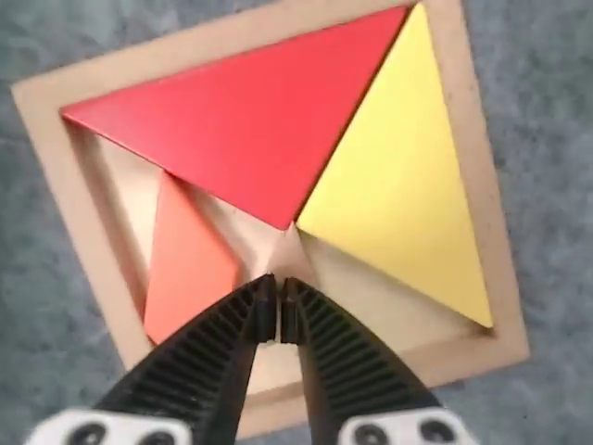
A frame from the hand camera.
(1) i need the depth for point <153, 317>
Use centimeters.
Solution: 12.9 centimeters
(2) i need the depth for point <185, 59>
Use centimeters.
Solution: 11.6 centimeters
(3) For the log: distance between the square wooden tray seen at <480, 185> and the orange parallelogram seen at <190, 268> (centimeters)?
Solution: 9.1 centimeters
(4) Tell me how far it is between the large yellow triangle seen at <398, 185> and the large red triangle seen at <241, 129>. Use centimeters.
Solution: 4.9 centimeters
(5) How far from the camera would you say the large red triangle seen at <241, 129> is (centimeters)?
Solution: 12.0 centimeters
